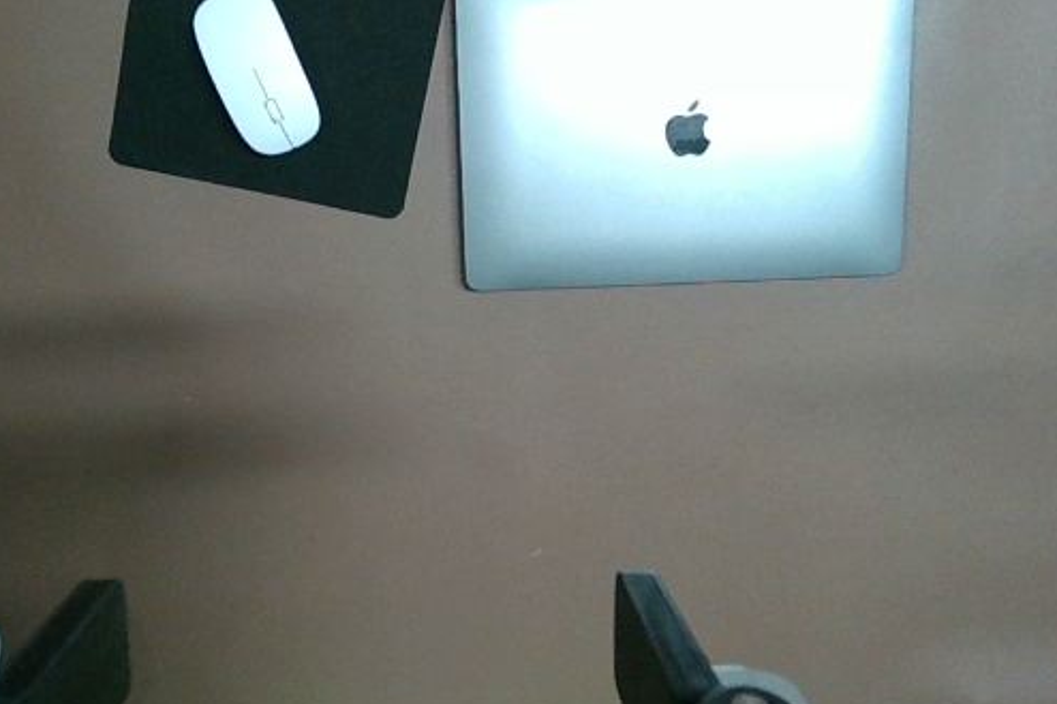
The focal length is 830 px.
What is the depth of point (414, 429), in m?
0.60
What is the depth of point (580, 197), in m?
0.56
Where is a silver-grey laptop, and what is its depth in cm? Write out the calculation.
Location: (685, 123)
Endpoints: (462, 132), (906, 116)
Apparent size = √((906 − 462)² + (132 − 116)²) = 444 px
Real size ≈ 30.0 cm
Depth = focal length × real size / apparent size = 830 × 30.0 / 444 = 56.1 cm
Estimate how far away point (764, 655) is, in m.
0.62
